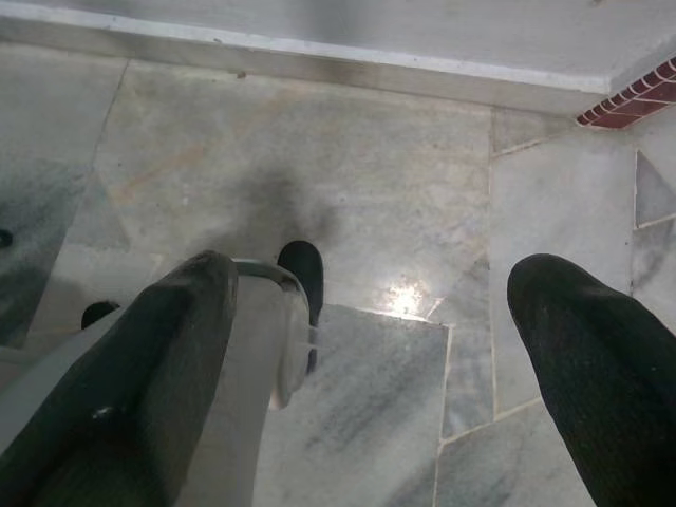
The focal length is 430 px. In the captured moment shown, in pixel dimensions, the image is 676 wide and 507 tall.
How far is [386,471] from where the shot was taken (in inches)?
24.24

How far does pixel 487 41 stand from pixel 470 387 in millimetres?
453

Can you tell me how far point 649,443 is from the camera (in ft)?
0.195

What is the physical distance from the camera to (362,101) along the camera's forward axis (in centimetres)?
63.2

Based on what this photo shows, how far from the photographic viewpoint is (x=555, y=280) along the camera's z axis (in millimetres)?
85

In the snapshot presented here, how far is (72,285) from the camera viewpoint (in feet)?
2.115

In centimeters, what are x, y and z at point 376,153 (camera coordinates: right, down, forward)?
(5.8, -14.2, 63.1)

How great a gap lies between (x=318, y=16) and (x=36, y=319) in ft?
1.947

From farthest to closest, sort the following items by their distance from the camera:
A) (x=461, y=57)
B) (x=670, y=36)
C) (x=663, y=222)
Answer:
(x=663, y=222) > (x=461, y=57) > (x=670, y=36)

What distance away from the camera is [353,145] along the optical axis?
0.632m

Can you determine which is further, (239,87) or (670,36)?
(239,87)

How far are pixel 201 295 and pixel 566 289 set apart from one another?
0.068 meters

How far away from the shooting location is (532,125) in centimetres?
62.0

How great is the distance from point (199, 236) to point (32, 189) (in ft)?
0.888

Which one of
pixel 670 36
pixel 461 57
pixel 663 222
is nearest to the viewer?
pixel 670 36

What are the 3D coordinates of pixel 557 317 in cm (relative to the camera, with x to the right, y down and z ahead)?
(4.2, 1.3, 8.0)

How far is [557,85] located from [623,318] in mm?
565

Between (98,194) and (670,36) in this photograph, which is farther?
(98,194)

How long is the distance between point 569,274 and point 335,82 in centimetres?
59.7

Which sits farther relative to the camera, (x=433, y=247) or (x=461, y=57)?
(x=433, y=247)

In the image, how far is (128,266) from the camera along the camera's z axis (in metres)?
0.643

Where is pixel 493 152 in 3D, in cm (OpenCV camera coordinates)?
(22.9, -14.2, 62.3)

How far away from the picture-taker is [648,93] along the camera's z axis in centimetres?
48.8
